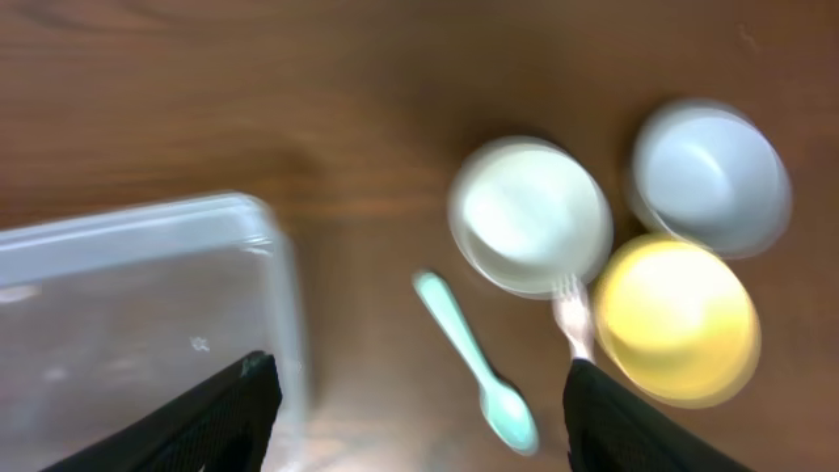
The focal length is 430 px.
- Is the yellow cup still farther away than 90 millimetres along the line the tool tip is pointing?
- Yep.
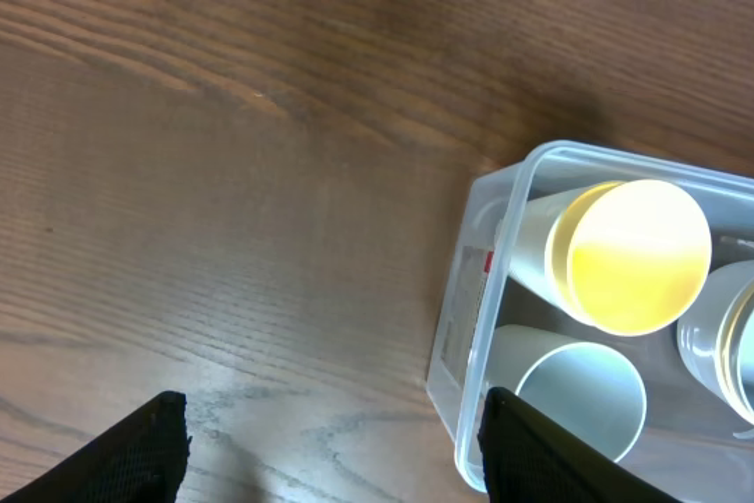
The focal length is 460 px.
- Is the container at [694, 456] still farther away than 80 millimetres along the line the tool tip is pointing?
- Yep.
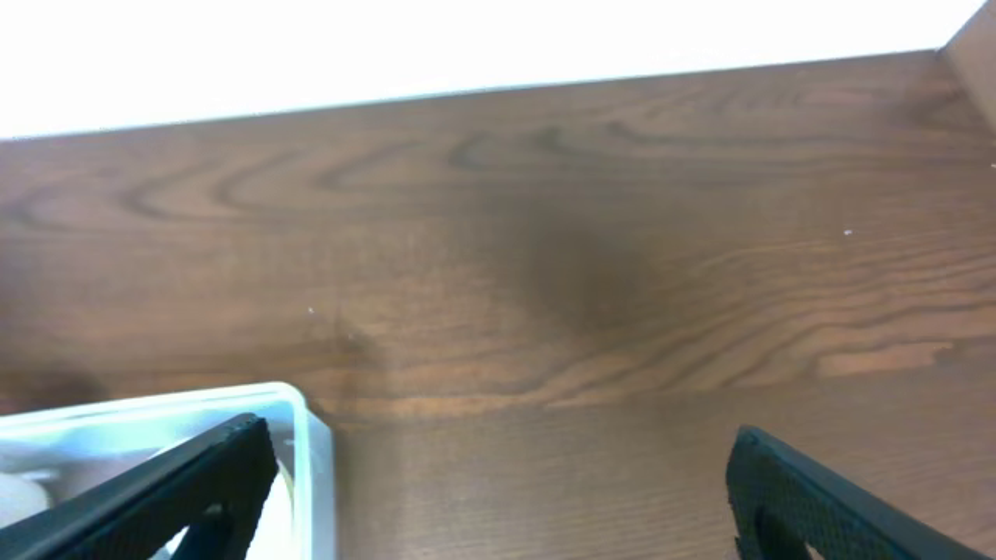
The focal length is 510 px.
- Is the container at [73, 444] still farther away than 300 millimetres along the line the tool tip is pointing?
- Nope.
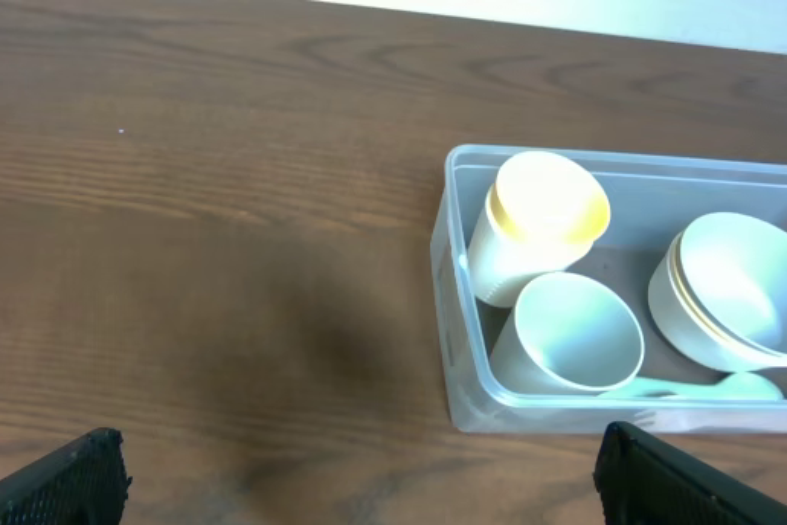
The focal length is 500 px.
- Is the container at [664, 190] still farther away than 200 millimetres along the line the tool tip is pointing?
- Yep.
